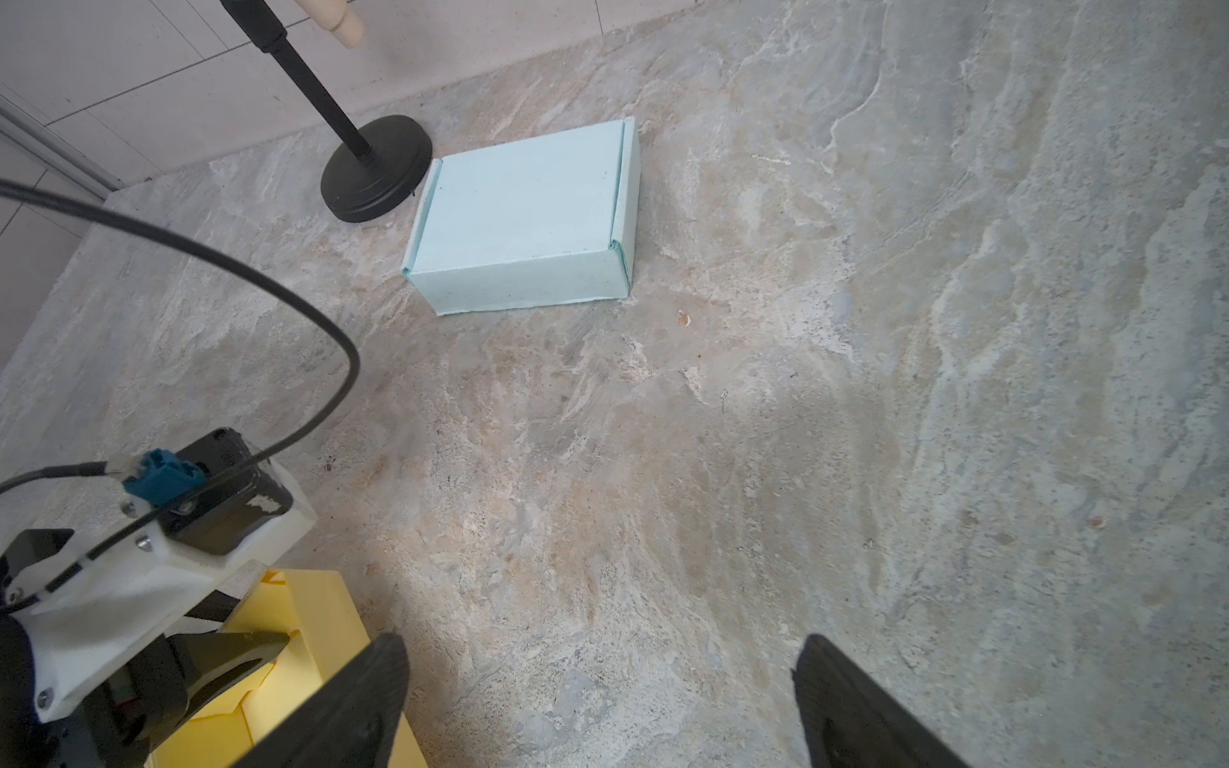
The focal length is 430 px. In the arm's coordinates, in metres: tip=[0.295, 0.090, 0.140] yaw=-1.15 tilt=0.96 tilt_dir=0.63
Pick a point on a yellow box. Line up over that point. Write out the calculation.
Yellow box: pixel (301, 603)
Where the gripper would land: (667, 648)
Offset right in the picture ~ -0.178 m
Offset up in the picture ~ 0.021 m
Picture right, in the arm's axes = (cos(yaw), sin(yaw)) = (cos(-1.15), sin(-1.15)) = (0.408, -0.913)
Picture up, in the arm's axes = (-sin(yaw), cos(yaw)) = (0.913, 0.408)
Move = offset right * picture right + offset up * picture up = -0.178 * (0.408, -0.913) + 0.021 * (0.913, 0.408) = (-0.053, 0.171) m
Goal = tip + move = (0.295, 0.090) + (-0.053, 0.171) = (0.242, 0.261) m
Distance to move = sqrt((-0.053)**2 + 0.171**2) = 0.179 m
Lined up before the move (within 0.02 m)? 0.179 >= 0.02, so no
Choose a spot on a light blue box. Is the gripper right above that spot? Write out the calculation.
Light blue box: pixel (522, 235)
Where the gripper would land: (667, 648)
Offset right in the picture ~ -0.067 m
Offset up in the picture ~ 0.223 m
Picture right, in the arm's axes = (cos(yaw), sin(yaw)) = (cos(-1.15), sin(-1.15)) = (0.408, -0.913)
Picture up, in the arm's axes = (-sin(yaw), cos(yaw)) = (0.913, 0.408)
Move = offset right * picture right + offset up * picture up = -0.067 * (0.408, -0.913) + 0.223 * (0.913, 0.408) = (0.176, 0.152) m
Goal = tip + move = (0.295, 0.090) + (0.176, 0.152) = (0.471, 0.242) m
Distance to move = sqrt(0.176**2 + 0.152**2) = 0.233 m
Lined up (within 0.02 m)? 0.233 >= 0.02, so no
